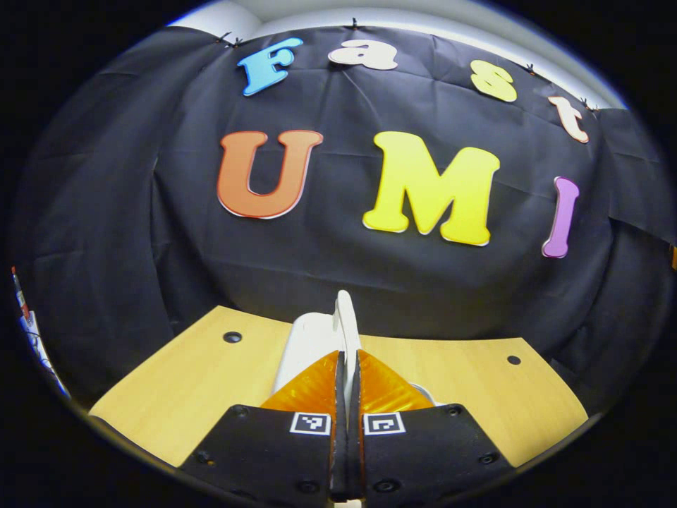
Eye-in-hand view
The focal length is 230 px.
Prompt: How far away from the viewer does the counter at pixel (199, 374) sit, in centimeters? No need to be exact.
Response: The camera is 35 cm from the counter at pixel (199, 374).

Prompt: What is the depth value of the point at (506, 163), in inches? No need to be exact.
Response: 17 in.

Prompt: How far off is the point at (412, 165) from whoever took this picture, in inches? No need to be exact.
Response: Roughly 19 in.

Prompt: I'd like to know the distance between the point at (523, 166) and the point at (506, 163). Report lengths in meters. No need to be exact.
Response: They're about 0.07 m apart.

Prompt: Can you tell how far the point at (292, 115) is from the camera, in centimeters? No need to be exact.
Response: Looks like 51 cm.

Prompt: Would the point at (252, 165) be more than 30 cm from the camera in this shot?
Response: yes

